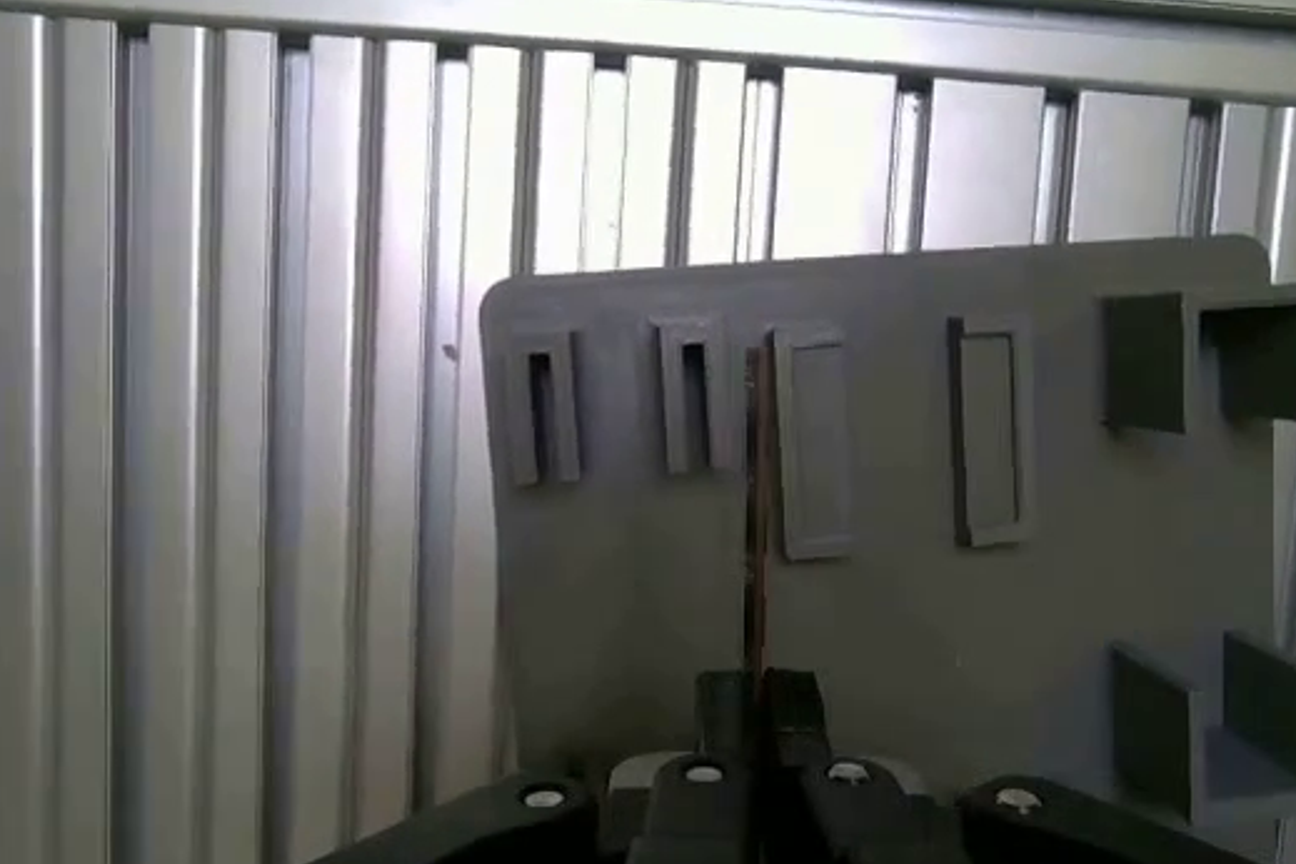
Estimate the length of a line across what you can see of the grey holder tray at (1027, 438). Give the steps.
Physical span ~ 20.5 cm
Edge pixels: (499, 534), (1270, 530)
Span in the image = sqrt((1270 - 499)**2 + (534 - 530)**2) = 771 px
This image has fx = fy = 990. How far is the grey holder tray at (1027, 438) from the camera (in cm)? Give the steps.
Distance = focal length * physical span / span in the image = 990 * 20.5 / 771 = 26.3 cm
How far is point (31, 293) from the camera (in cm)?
24.8
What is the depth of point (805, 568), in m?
0.255
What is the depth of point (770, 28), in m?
0.251
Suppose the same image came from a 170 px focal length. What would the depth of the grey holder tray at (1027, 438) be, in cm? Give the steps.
Distance = focal length * physical span / span in the image = 170 * 20.5 / 771 = 4.5 cm
